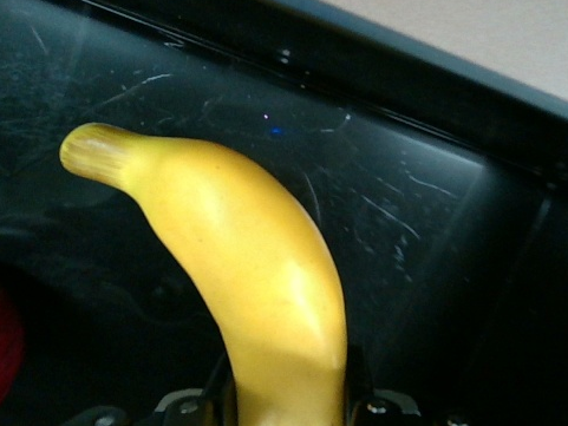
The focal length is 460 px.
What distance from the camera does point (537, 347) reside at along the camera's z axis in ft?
0.581

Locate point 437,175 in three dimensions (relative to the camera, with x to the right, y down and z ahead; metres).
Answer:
(0.066, -0.016, 0.191)

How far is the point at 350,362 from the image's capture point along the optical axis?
0.490ft

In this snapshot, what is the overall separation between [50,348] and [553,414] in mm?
211

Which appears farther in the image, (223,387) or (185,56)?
(185,56)

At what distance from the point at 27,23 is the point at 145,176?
0.332 ft

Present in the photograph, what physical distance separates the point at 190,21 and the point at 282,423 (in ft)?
0.441

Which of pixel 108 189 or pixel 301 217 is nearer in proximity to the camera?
pixel 301 217

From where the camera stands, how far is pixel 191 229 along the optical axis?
0.411 feet

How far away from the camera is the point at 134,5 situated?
0.550 ft

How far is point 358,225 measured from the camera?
19.7cm

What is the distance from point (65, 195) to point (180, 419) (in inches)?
4.74

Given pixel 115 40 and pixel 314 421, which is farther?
pixel 115 40

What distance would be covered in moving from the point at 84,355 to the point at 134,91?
0.390 ft

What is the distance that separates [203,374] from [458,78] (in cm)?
17.3

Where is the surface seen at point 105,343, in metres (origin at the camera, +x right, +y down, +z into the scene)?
(-0.079, 0.059, 0.210)

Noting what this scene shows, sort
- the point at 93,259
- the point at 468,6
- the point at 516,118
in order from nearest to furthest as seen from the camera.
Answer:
1. the point at 516,118
2. the point at 468,6
3. the point at 93,259

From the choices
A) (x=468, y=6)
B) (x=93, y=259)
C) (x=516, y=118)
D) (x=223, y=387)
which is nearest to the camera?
(x=516, y=118)

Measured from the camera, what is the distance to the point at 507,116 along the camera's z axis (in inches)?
4.39

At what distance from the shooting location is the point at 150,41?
183mm

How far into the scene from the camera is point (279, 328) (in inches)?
4.85

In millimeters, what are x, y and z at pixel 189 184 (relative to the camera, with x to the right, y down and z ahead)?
(-25, -8, 126)

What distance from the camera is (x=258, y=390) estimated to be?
0.423ft
